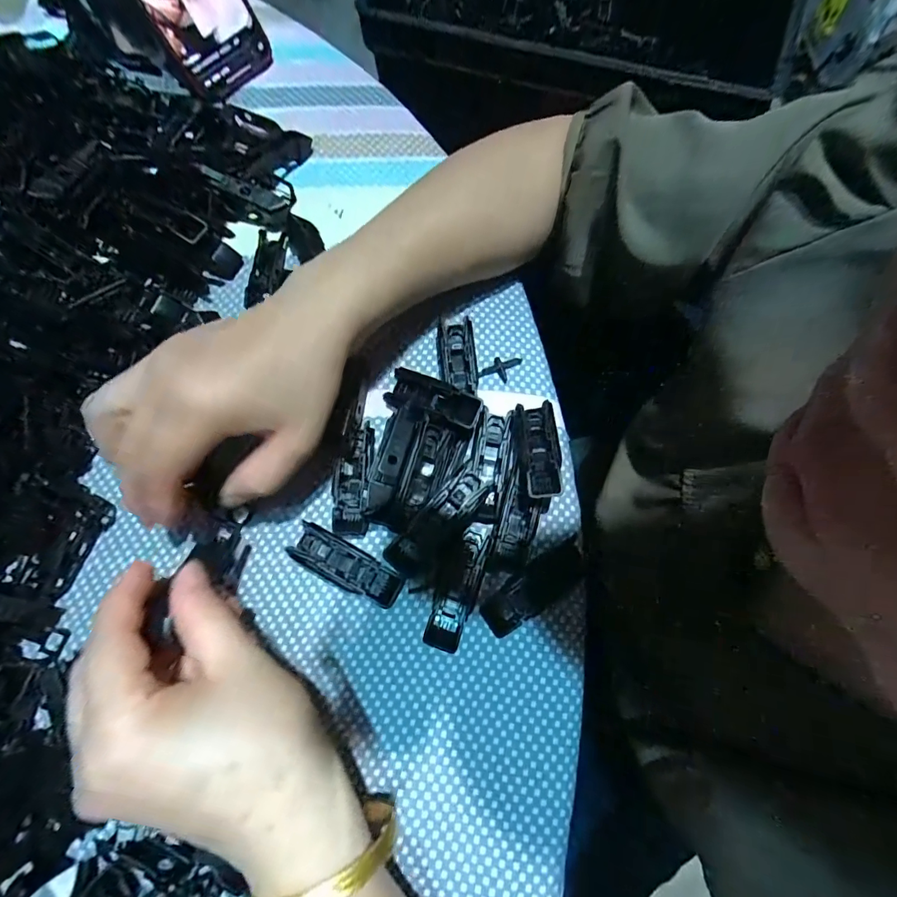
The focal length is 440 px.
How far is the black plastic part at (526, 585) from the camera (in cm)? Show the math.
Edge pixels: (485, 622), (583, 553)
Actual span ≈ 6.8 cm
Span in pixels = √((583 − 485)² + (622 − 553)²) = 120 px
Depth = focal length × actual span / span in pixels = 440 × 6.8 / 120 = 24.9 cm
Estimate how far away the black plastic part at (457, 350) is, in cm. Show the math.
Edge pixels: (464, 316), (473, 394)
Actual span ≈ 5.0 cm
Span in pixels = √((473 − 464)² + (394 − 316)²) = 79 px
Depth = focal length × actual span / span in pixels = 440 × 5.0 / 79 = 27.8 cm
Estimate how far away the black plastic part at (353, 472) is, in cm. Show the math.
Edge pixels: (362, 421), (354, 537)
Actual span ≈ 6.8 cm
Span in pixels = √((362 − 354)² + (537 − 421)²) = 116 px
Depth = focal length × actual span / span in pixels = 440 × 6.8 / 116 = 25.8 cm
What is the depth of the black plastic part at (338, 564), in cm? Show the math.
Edge pixels: (299, 539), (398, 596)
Actual span ≈ 6.3 cm
Span in pixels = √((398 − 299)² + (596 − 539)²) = 114 px
Depth = focal length × actual span / span in pixels = 440 × 6.3 / 114 = 24.3 cm
